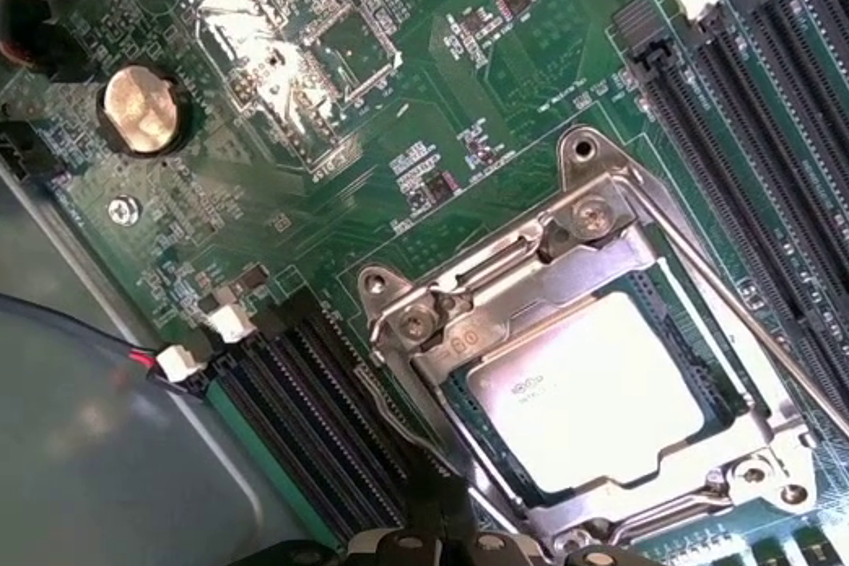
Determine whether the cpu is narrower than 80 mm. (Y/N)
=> Y.
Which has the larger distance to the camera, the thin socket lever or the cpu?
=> thin socket lever
